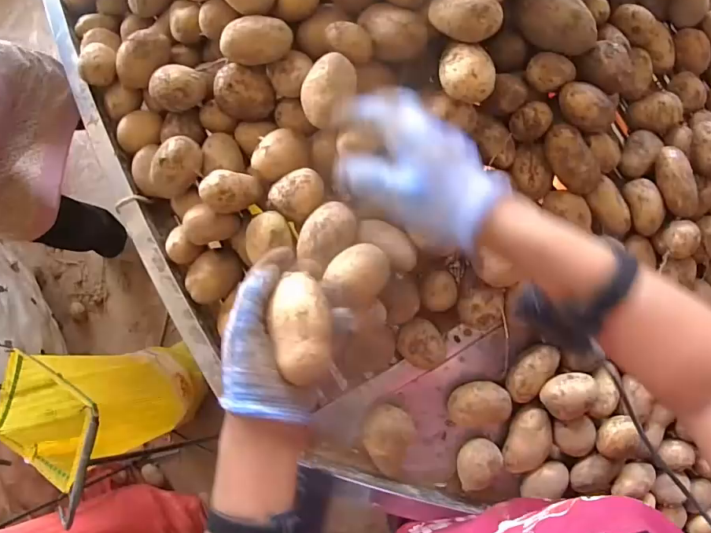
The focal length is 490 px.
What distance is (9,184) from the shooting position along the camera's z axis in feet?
2.630

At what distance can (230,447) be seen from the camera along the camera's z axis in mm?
326

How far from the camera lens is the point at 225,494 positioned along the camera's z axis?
12.39 inches

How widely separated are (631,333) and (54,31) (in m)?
0.761

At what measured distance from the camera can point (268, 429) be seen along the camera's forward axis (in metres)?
0.330

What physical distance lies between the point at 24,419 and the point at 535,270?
2.935 ft

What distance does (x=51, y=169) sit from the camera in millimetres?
934

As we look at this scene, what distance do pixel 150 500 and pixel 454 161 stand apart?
4.522 ft

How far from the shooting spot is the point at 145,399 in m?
0.932

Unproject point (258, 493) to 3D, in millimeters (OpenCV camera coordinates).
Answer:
(-70, 162, 316)

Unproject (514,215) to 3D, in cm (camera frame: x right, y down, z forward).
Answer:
(9.7, -3.1, 28.3)

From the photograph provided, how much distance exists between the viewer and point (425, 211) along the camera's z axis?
294mm

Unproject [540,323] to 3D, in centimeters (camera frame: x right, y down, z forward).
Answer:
(12.7, 4.0, 31.6)

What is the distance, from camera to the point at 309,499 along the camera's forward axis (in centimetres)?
36.2

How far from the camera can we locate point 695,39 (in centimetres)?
45.8

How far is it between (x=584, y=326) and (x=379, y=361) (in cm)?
25.8
